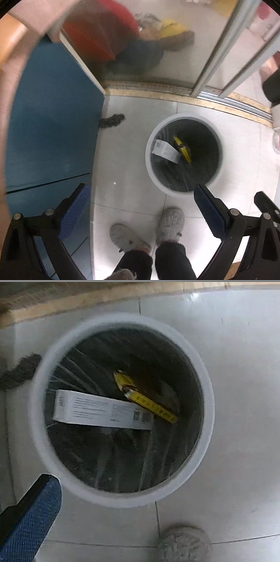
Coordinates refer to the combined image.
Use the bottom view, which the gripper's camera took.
The camera is separated from the white paper box located at (100,412) by 0.372 meters.
Between the spot at (75,397) and the spot at (91,546), the one that comes first in depth is the spot at (75,397).
In this image, the depth of the spot at (59,297) is roughly 0.614 meters.
The picture puts the spot at (264,552) at a depth of 0.521 meters.
Relative to the camera, the spot at (277,382) sits at a depth of 0.517 meters.
Out of the spot at (24,533) and the spot at (73,314), closest to the camera is the spot at (24,533).
